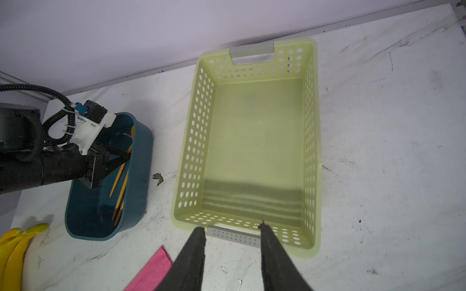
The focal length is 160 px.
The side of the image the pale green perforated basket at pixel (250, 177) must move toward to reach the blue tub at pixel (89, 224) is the left.
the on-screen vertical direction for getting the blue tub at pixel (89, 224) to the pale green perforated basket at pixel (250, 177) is up
